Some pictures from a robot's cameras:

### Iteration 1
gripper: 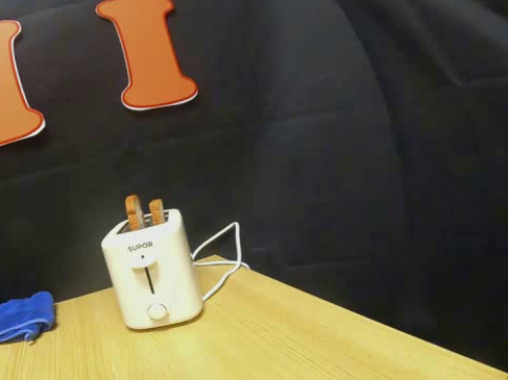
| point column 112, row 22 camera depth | 58.0 cm |
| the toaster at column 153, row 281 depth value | 40.0 cm |
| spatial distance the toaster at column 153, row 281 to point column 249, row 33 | 62.9 cm |
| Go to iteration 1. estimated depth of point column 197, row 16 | 66.0 cm |

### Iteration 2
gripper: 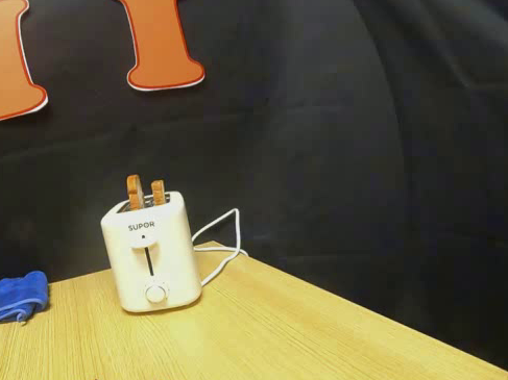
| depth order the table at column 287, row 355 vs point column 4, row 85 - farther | Point column 4, row 85 |
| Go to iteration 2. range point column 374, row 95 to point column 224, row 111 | 31.1 cm |
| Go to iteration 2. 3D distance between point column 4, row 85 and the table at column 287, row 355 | 65.4 cm |
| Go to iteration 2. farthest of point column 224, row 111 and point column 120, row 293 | Point column 224, row 111 |
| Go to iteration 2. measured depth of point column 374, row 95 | 62.7 cm |
